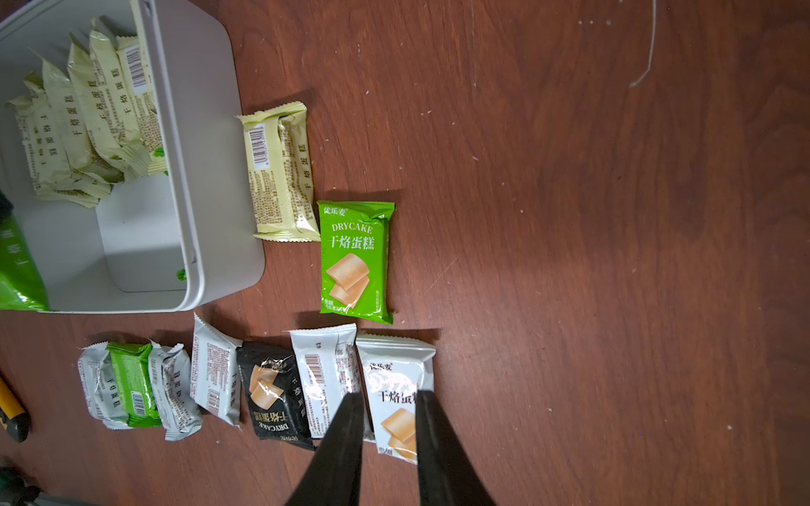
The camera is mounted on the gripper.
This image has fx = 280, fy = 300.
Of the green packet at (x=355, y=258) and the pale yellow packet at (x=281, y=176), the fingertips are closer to the green packet.
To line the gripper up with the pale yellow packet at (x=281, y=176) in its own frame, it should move 7.3 cm to the left and 4.7 cm up.
